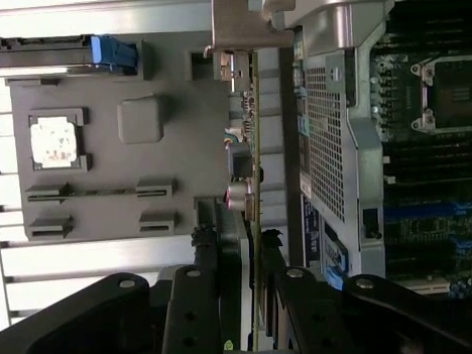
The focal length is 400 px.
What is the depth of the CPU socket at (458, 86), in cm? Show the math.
Actual size ≈ 7.5 cm
Edges: (458, 57), (459, 131)
Size in the image = √((459 - 458)² + (131 - 57)²) = 74 px
Distance from the camera = focal length × actual size / size in the image = 400 × 7.5 / 74 = 40.5 cm
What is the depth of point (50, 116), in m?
0.389
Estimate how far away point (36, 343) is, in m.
0.079
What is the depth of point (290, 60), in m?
0.386
